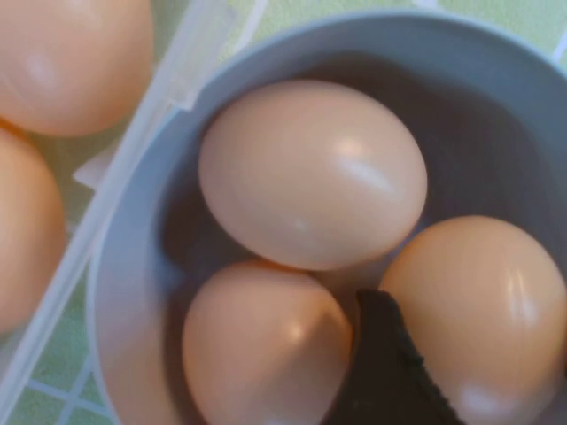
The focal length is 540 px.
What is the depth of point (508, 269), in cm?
11.5
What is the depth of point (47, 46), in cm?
10.8
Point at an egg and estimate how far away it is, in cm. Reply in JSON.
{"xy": [483, 300], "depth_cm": 11.3}
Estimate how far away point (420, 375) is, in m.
0.078
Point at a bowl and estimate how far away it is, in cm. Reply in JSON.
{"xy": [496, 106], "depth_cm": 12.8}
